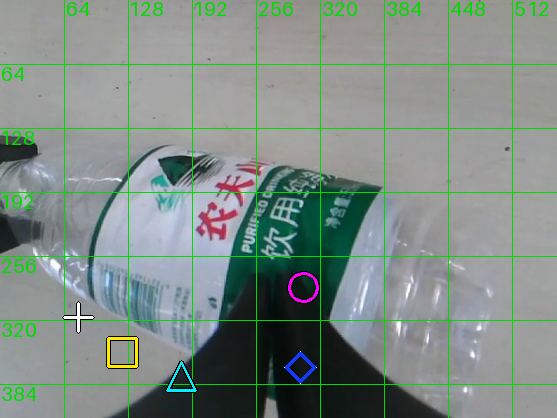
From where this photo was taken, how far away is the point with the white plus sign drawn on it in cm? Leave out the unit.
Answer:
22.0
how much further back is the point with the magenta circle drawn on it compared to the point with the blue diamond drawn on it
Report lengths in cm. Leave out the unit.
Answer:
3.3
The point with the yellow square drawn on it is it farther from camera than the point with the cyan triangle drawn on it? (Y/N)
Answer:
Y
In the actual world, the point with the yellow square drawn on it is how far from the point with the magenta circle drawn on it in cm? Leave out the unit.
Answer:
14.0
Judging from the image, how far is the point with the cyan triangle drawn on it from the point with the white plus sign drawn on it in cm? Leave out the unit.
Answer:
17.7
